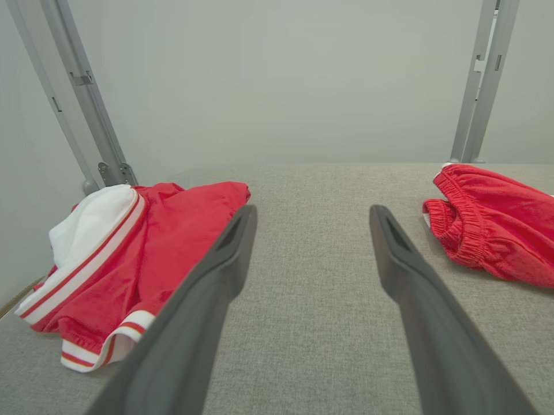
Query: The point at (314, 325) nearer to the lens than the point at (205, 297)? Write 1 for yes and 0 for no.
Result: 0
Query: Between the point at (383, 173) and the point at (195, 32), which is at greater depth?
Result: The point at (195, 32)
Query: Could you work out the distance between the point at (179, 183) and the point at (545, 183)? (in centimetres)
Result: Approximately 55.2 centimetres
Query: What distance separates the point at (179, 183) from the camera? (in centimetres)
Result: Approximately 48.9 centimetres
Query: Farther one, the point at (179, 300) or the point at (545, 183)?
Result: The point at (545, 183)
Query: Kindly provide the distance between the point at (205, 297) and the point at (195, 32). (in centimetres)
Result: Approximately 77.5 centimetres
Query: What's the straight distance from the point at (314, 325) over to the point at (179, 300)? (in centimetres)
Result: Approximately 17.5 centimetres
